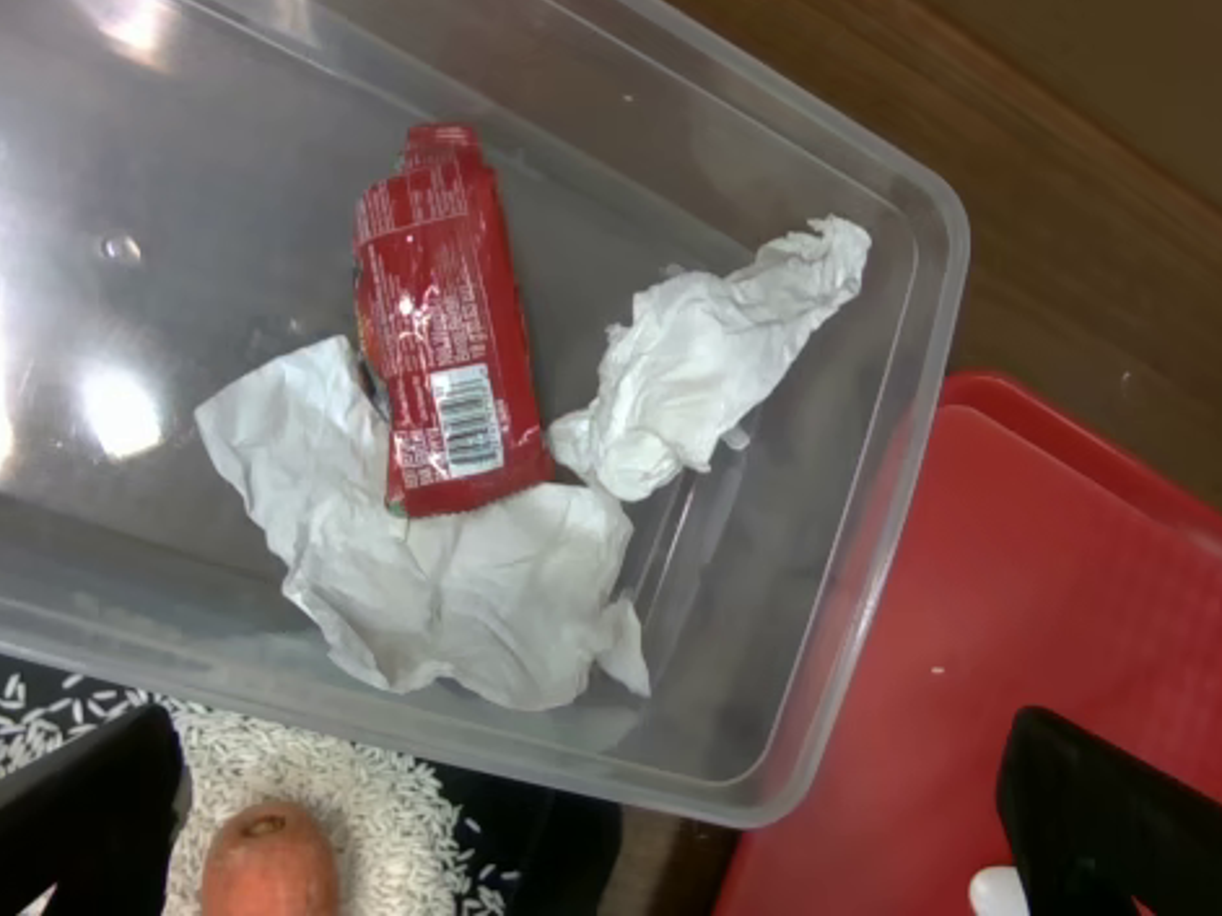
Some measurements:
The true width of the red wrapper at pixel (444,320) is 4.9 cm.
A straight line from the napkin at pixel (468,579) to the red wrapper at pixel (444,320) would be 8.0 cm long.
The longest measurement of the red wrapper at pixel (444,320) is around 11.7 cm.
The range from the camera to the napkin at pixel (468,579) is 26.3 cm.
